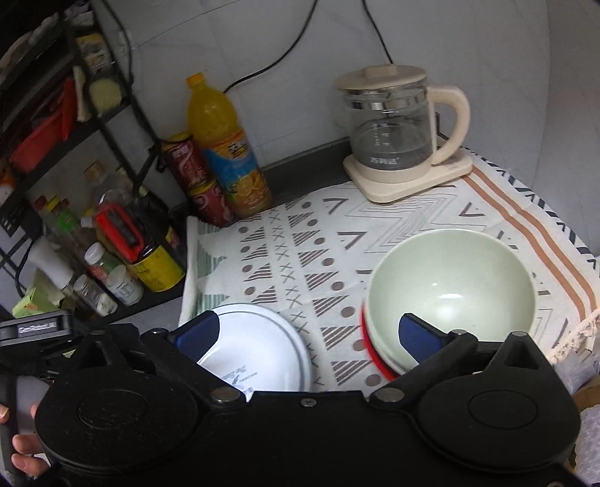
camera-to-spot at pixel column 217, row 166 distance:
43 cm.
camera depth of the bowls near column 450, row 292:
26 cm.
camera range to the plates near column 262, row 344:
31 cm.
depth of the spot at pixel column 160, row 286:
41 cm.
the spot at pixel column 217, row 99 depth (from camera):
37 cm.
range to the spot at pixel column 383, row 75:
35 cm.
